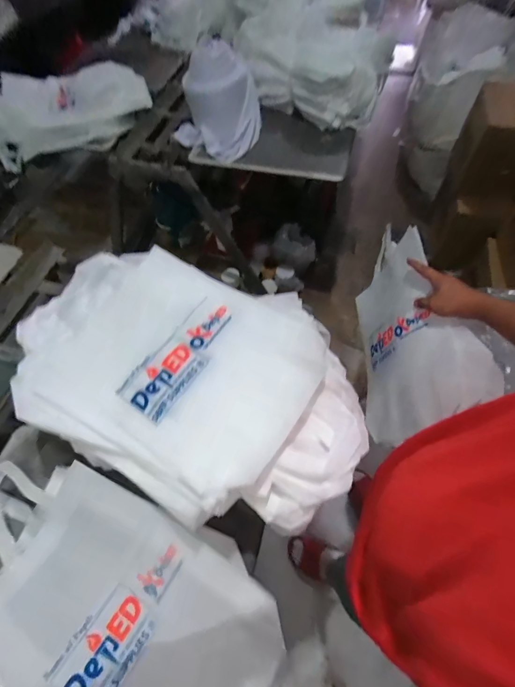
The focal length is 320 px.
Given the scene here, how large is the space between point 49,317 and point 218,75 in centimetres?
94.6

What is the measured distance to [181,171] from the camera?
1158 mm

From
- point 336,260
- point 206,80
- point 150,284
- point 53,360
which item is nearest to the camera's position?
point 53,360

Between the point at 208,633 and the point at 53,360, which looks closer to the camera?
the point at 208,633

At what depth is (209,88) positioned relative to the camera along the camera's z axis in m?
1.048

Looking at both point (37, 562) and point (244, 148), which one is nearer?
point (37, 562)

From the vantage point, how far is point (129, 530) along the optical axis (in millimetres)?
514

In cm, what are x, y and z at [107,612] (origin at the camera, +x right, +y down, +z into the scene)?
(-22.7, 40.9, 49.1)

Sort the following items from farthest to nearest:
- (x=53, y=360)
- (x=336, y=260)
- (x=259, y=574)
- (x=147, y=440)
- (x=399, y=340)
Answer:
(x=336, y=260), (x=259, y=574), (x=399, y=340), (x=53, y=360), (x=147, y=440)

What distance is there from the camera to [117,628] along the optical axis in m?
0.485

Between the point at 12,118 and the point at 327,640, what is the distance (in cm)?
213.6

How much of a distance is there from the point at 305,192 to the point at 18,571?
151.1 centimetres

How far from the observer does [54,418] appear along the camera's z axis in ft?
1.696

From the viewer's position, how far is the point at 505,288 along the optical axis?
1338 mm

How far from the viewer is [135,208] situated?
5.990 feet

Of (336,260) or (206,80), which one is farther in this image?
(336,260)

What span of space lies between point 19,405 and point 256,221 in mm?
1442

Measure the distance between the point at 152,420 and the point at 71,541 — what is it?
0.229m

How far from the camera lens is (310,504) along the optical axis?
0.445 m

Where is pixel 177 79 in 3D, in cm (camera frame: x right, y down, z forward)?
(-32.1, -105.2, 129.1)

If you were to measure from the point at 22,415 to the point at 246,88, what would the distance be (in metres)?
1.171

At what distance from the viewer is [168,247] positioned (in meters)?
2.034

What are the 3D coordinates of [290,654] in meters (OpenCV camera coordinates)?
(0.108, 1.032, 1.072)
